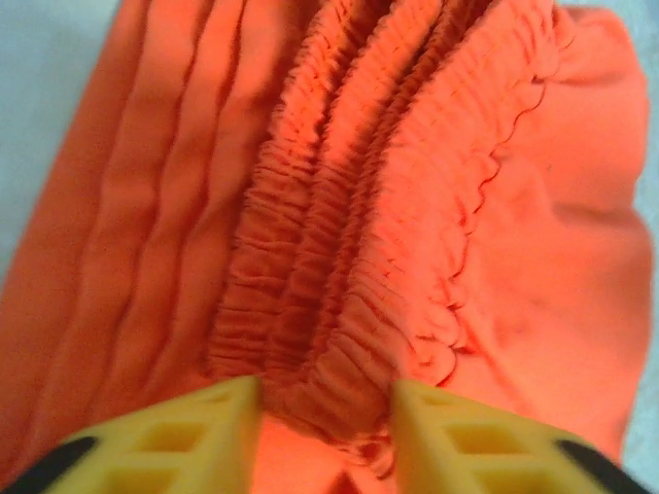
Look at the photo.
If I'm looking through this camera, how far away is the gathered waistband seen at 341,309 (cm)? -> Depth: 9.7 cm.
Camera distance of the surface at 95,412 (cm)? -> 9.0 cm.
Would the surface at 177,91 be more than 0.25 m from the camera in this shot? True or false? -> false
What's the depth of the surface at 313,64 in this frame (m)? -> Depth: 0.114 m.
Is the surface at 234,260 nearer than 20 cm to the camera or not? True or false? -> true
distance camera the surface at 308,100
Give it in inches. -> 4.5 in, roughly.
